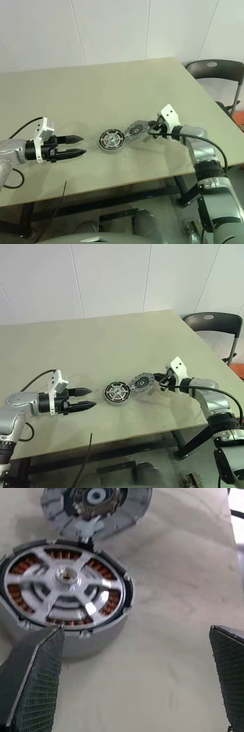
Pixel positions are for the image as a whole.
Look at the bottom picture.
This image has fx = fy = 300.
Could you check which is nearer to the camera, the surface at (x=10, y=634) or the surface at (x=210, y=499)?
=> The surface at (x=10, y=634).
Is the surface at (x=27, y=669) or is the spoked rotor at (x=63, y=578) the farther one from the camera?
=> The spoked rotor at (x=63, y=578).
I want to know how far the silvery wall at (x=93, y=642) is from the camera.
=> 0.171 m.
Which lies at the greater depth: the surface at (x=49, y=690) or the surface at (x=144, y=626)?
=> The surface at (x=144, y=626).
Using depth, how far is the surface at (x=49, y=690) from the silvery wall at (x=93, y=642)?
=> 0.086 m.
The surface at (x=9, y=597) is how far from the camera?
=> 0.164 m.
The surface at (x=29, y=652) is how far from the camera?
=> 0.077 m.
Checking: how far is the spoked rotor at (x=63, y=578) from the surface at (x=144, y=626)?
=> 0.062 m.
